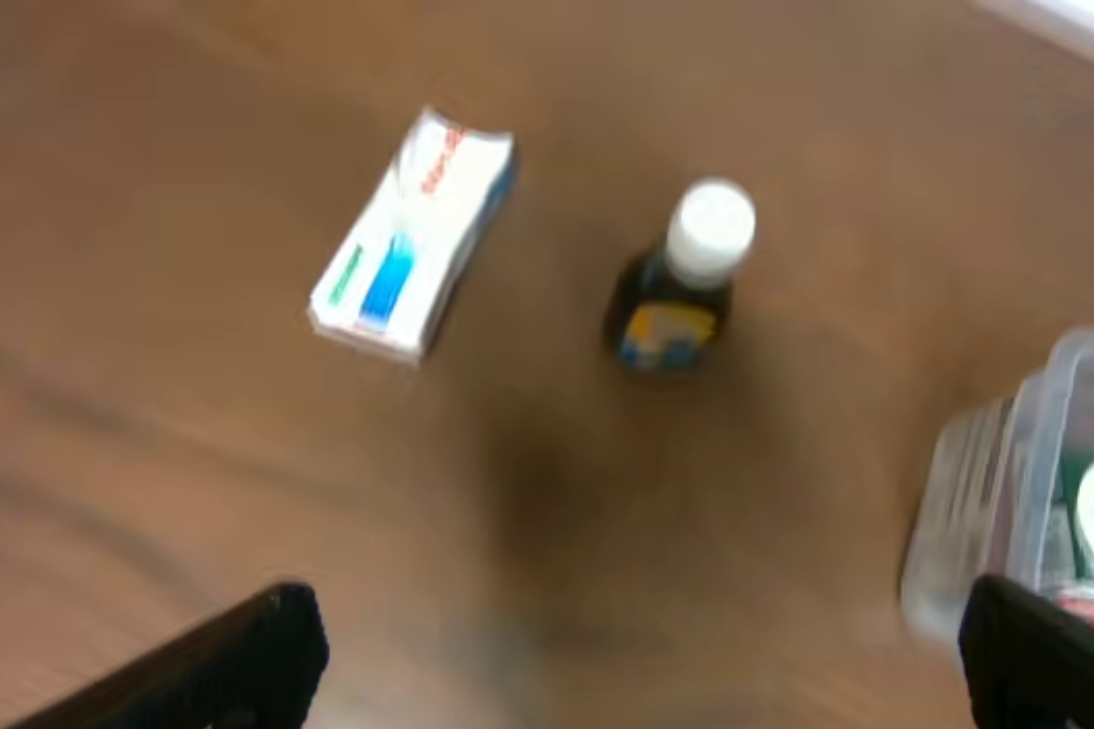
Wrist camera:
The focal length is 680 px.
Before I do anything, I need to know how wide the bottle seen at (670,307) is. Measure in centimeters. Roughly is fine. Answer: 4 centimeters
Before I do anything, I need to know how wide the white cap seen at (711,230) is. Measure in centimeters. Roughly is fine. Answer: 3 centimeters
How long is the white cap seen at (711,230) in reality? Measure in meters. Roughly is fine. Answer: 0.04 meters
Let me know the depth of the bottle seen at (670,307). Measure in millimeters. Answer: 282 millimeters
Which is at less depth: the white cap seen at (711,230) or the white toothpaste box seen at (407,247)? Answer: the white cap
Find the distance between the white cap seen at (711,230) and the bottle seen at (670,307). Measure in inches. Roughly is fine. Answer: 2 inches
